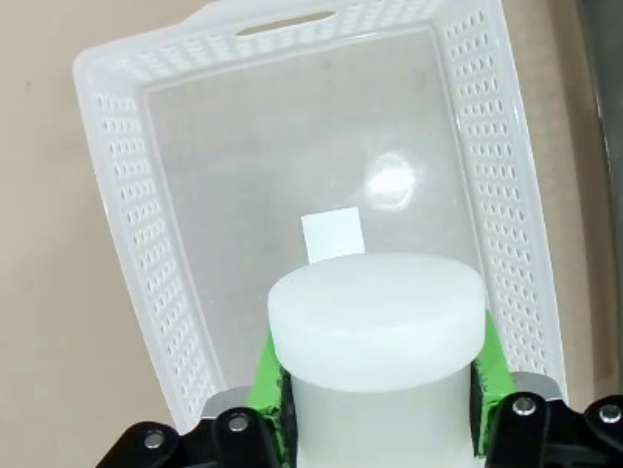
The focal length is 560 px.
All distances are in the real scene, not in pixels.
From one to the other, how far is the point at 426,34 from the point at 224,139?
0.452ft

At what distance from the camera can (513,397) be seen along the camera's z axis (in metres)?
0.104

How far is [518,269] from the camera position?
30.2 cm

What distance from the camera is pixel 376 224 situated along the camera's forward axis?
13.43 inches

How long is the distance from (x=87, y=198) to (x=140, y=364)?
0.111 meters

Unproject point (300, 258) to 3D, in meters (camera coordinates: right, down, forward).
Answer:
(-0.007, 0.015, 0.342)

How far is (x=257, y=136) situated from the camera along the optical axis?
0.328 metres

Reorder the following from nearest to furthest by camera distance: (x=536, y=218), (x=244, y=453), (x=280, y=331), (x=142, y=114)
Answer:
(x=244, y=453) < (x=280, y=331) < (x=536, y=218) < (x=142, y=114)

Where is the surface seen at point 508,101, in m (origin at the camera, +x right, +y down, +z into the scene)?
(0.098, -0.065, 0.262)

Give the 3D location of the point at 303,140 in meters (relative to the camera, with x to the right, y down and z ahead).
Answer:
(-0.005, -0.055, 0.330)

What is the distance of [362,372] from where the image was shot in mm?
110

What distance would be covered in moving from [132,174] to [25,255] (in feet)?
0.363

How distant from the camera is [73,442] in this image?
356 mm

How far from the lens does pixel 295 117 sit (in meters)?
0.327

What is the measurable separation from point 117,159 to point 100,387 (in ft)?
0.545

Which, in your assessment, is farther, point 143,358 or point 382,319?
point 143,358

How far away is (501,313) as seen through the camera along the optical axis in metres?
0.340

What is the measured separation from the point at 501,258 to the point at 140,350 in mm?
233

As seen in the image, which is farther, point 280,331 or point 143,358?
point 143,358

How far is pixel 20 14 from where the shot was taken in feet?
1.013

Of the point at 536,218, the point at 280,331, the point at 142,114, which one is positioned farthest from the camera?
the point at 142,114

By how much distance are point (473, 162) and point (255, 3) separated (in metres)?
0.164

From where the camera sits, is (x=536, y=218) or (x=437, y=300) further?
(x=536, y=218)
